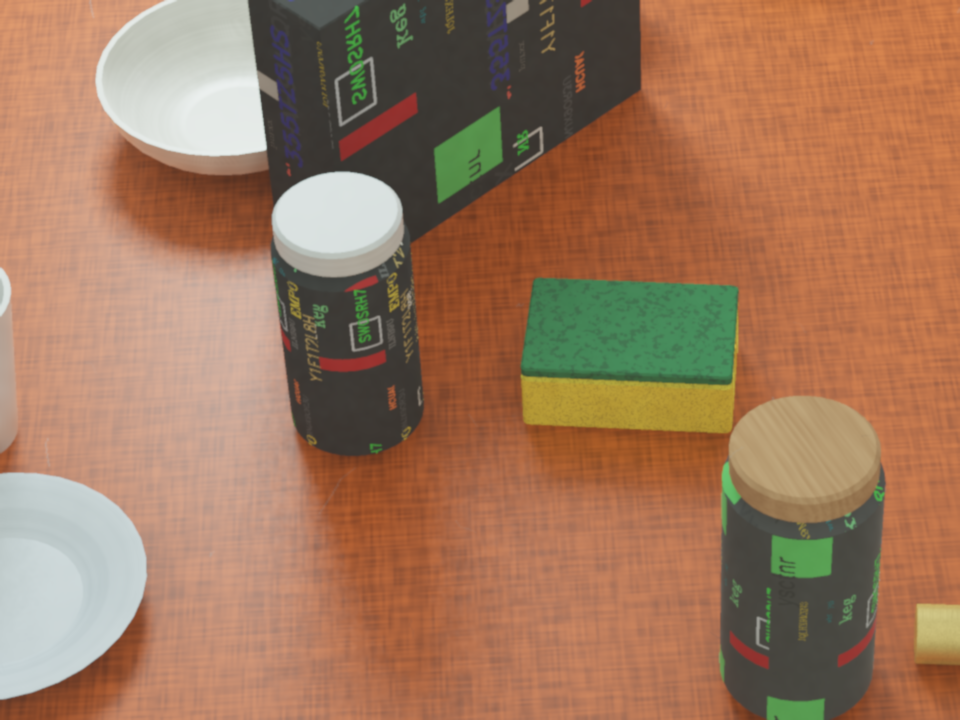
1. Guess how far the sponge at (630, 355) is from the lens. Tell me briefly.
Around 1.43 m.
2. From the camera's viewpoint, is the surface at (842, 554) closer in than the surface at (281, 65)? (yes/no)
Yes
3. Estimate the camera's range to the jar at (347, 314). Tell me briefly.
About 1.38 m.
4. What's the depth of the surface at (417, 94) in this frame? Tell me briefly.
Estimated at 1.50 m.
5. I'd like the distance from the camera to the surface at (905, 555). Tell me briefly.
1.39 m from the camera.
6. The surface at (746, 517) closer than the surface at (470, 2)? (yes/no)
Yes
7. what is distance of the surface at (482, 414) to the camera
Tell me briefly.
Maybe 1.47 m.
